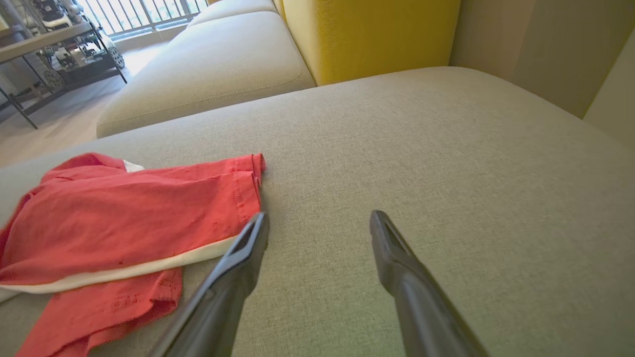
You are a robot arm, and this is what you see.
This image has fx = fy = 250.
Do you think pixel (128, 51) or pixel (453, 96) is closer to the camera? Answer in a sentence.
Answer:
Pixel (453, 96) sits closer.
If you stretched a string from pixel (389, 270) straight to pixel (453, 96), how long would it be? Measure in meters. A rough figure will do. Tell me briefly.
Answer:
Around 0.36 m.
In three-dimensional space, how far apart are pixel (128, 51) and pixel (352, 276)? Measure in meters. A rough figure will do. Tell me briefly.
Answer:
approx 4.09 m
